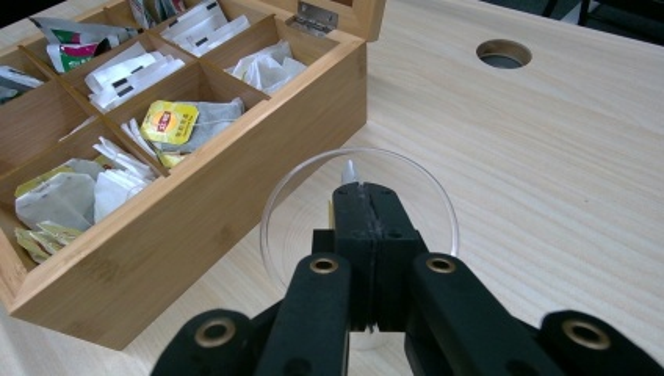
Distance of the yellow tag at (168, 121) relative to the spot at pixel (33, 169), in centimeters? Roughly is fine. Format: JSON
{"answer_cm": 7}
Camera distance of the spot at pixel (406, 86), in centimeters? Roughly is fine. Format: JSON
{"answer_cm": 31}
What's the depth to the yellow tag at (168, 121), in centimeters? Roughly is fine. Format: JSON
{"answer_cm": 21}
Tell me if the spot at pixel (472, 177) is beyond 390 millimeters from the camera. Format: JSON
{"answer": false}
